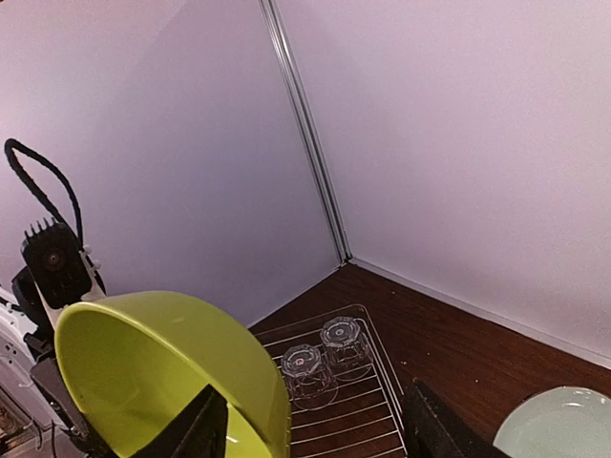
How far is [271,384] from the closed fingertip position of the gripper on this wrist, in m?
0.017

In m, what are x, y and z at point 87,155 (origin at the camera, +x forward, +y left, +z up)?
(0.534, 0.447, 0.144)

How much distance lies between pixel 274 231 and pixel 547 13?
0.735 metres

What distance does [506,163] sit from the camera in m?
0.436

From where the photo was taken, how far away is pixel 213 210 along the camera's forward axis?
718 mm

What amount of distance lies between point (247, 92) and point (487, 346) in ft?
2.425

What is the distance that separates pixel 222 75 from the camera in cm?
66.1

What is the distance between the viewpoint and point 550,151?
0.365 m

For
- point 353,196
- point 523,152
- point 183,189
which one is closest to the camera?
point 523,152

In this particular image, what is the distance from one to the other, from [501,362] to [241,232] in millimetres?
628

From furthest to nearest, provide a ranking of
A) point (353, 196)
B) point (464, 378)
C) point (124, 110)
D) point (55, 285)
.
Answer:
point (353, 196) → point (124, 110) → point (464, 378) → point (55, 285)

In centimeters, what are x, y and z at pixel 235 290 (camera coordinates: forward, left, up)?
(79.0, 18.8, -16.0)

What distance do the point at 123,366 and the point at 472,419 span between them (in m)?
0.484

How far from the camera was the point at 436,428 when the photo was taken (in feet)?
0.211

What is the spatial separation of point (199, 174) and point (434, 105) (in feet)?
1.645

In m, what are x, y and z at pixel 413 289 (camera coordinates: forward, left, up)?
(0.721, -0.242, -0.146)

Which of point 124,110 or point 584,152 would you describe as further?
point 124,110

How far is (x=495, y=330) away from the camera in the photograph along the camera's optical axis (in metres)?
0.528

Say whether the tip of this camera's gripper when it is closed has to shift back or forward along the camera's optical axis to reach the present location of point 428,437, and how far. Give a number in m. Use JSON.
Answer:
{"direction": "back", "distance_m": 0.022}

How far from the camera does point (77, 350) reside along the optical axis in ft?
0.373

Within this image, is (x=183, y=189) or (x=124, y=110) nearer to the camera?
(x=124, y=110)

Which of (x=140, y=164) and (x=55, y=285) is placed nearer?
(x=55, y=285)

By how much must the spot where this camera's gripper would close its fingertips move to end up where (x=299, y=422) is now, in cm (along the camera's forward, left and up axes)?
(37.9, 1.9, -27.0)

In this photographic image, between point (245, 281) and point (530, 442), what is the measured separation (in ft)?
2.288

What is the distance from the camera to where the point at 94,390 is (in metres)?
0.122

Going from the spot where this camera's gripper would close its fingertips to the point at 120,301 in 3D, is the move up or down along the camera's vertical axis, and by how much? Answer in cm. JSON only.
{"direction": "up", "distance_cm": 2.9}

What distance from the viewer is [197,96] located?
64.1 centimetres
